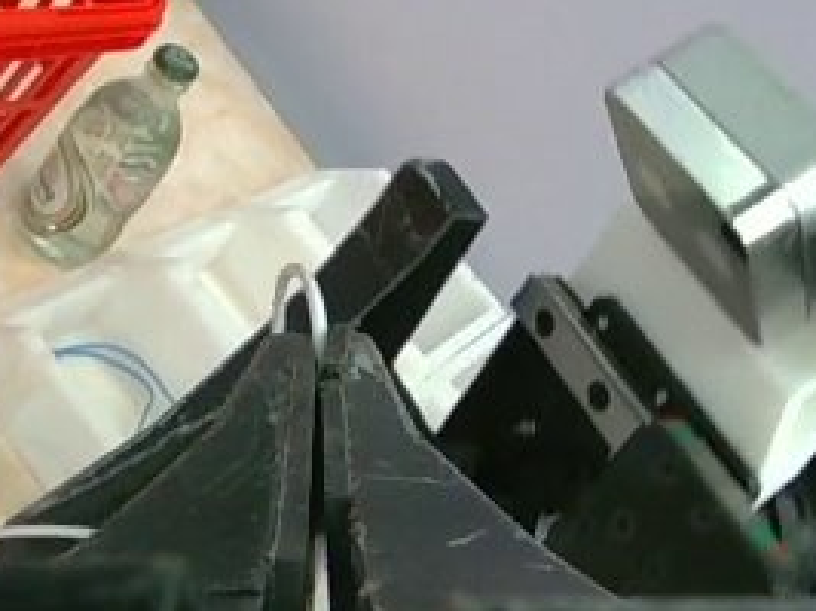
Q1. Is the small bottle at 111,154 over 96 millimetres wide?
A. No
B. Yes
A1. A. No

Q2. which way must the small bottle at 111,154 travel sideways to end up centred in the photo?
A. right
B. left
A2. A. right

